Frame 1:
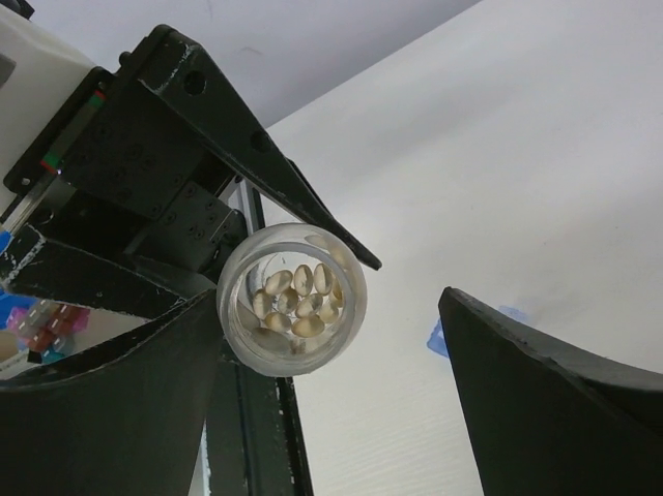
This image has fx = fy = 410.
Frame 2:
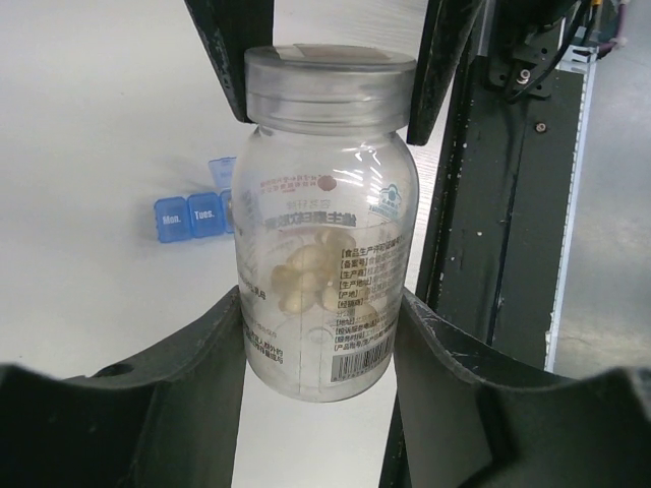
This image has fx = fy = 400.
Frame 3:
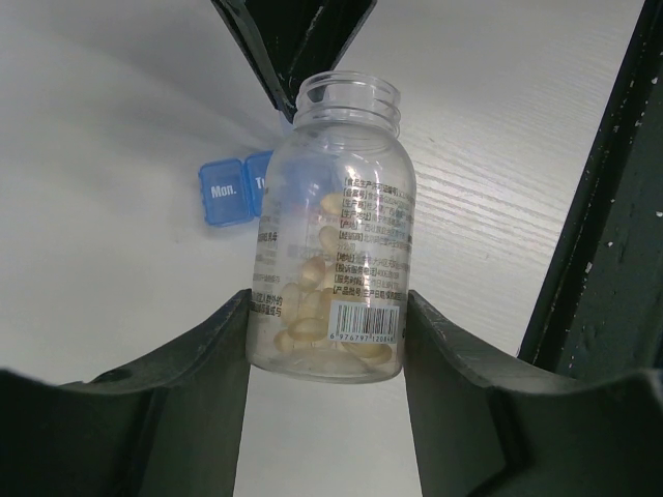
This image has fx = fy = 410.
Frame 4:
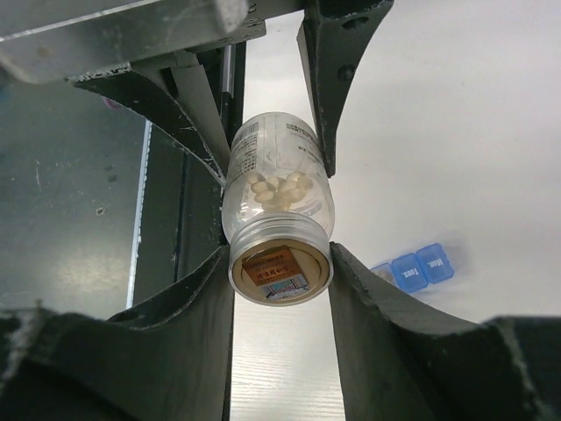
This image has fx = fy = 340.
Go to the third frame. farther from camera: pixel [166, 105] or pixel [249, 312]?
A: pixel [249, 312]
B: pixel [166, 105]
B
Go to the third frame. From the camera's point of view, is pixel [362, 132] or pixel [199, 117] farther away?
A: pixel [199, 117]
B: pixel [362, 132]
A
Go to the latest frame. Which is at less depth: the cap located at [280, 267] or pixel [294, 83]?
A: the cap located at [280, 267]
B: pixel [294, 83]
A
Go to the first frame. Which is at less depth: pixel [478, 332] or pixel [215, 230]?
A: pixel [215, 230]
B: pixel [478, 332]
B
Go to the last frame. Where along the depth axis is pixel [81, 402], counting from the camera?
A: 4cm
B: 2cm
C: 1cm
A
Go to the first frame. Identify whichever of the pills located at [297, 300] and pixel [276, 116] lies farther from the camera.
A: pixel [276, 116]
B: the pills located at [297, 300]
A
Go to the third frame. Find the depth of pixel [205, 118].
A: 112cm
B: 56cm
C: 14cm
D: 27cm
D
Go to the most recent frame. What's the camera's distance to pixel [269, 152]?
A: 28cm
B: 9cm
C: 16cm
C
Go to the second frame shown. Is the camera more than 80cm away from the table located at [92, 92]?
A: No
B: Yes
A
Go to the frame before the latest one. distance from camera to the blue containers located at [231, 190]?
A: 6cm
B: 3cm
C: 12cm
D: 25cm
D
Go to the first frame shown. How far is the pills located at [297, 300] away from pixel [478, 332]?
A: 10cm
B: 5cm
B
